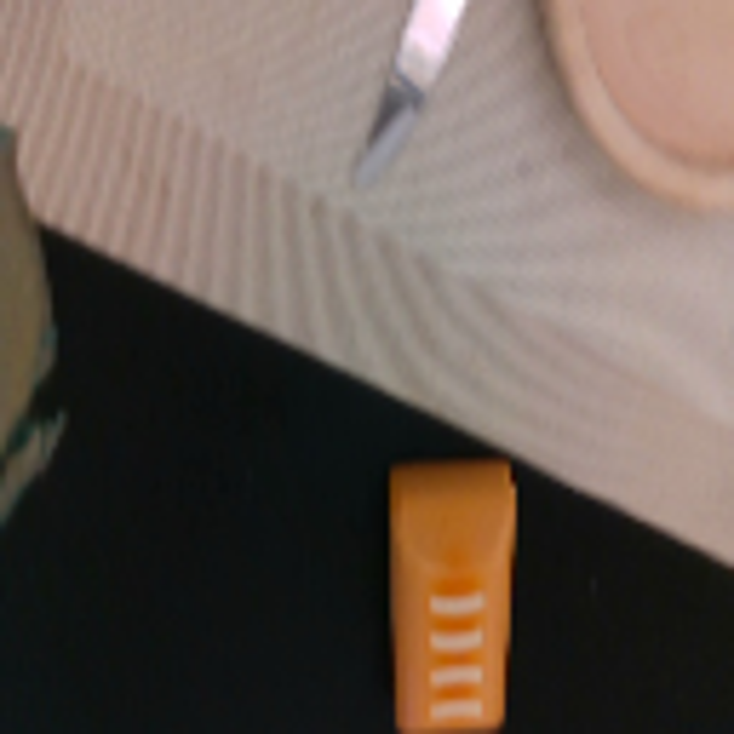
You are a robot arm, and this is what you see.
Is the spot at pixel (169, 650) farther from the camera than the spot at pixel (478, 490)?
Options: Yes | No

Yes

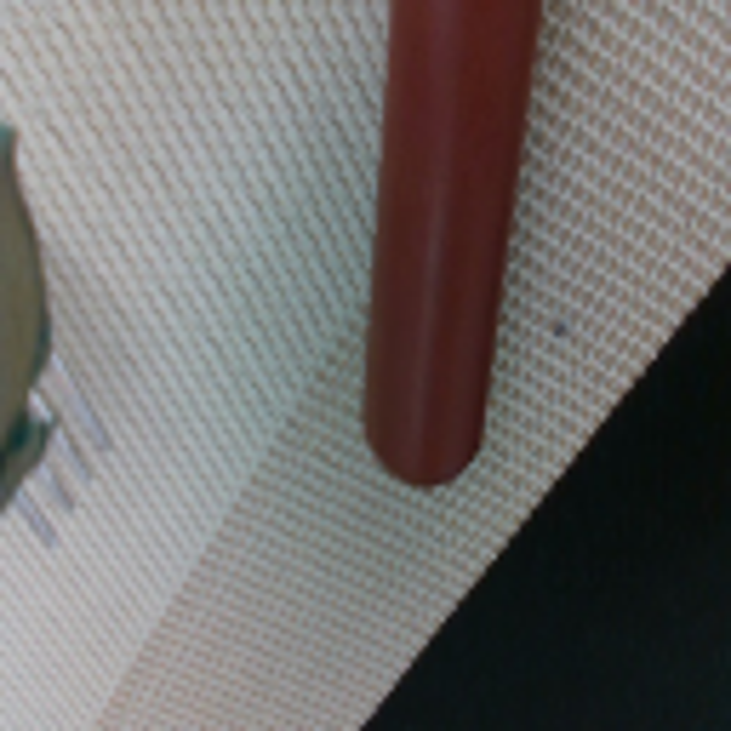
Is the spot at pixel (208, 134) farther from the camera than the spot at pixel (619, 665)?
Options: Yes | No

No

